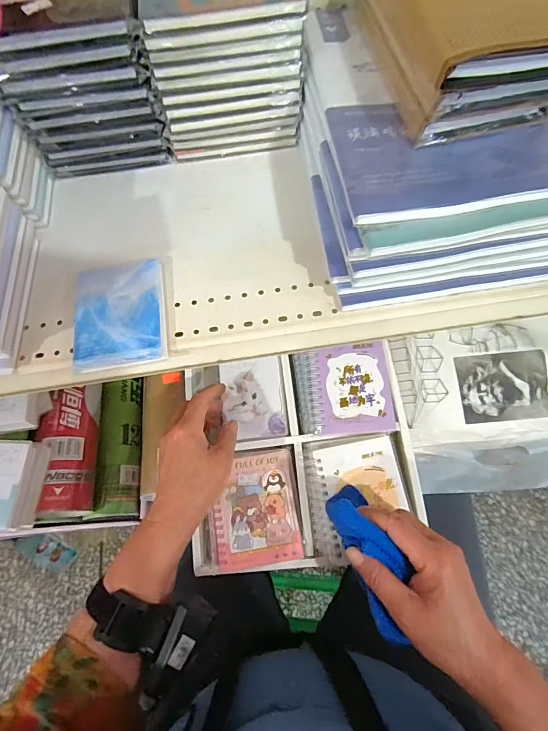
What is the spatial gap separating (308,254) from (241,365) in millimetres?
174

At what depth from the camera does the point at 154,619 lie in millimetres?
316

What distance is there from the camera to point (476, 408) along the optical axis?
1.589 feet

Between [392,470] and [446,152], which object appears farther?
[392,470]

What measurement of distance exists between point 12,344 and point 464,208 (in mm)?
368

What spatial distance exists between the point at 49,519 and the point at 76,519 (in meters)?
0.028

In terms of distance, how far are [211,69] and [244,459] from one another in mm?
378

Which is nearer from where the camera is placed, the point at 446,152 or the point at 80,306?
the point at 446,152

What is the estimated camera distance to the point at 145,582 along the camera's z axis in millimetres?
319

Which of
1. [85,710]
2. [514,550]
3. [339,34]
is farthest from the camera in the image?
[514,550]

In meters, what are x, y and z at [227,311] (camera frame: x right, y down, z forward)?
(-0.041, -0.047, 0.343)

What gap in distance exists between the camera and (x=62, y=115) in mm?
363

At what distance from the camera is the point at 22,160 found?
1.202 feet

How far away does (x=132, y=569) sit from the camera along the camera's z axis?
1.058 ft

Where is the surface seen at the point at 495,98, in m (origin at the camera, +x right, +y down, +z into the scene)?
(0.153, -0.184, 0.271)

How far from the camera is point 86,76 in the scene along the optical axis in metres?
0.334

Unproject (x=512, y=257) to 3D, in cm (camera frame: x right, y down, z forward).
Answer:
(19.5, -8.8, 32.1)

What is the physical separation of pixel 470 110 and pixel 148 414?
438 millimetres

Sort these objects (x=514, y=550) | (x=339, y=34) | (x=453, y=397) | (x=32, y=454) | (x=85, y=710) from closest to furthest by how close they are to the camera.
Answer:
(x=85, y=710)
(x=339, y=34)
(x=32, y=454)
(x=453, y=397)
(x=514, y=550)

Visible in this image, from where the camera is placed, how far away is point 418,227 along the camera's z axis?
0.923 ft

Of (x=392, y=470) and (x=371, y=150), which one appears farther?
(x=392, y=470)

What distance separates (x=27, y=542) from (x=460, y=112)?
0.894 meters

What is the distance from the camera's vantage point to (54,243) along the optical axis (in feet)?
1.262
